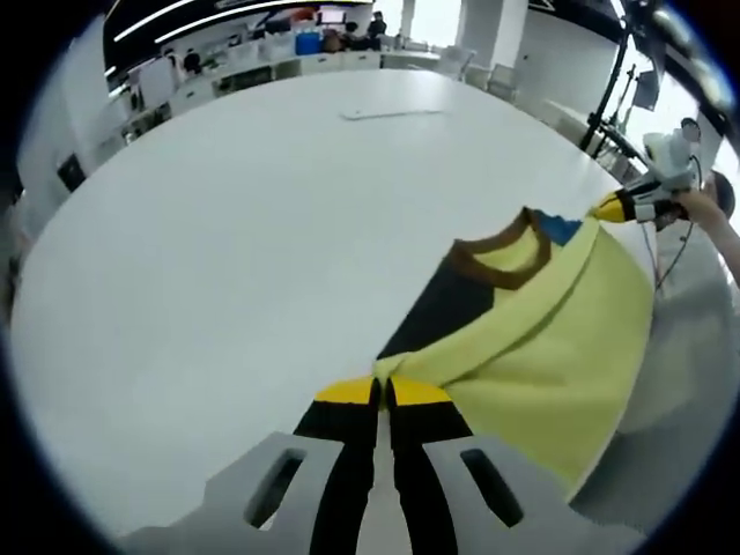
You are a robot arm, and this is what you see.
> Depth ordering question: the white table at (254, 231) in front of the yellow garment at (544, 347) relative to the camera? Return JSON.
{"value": false}
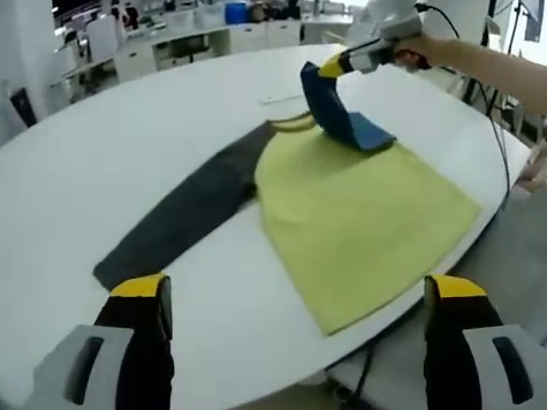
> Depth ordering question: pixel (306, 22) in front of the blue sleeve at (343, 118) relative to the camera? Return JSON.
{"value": false}
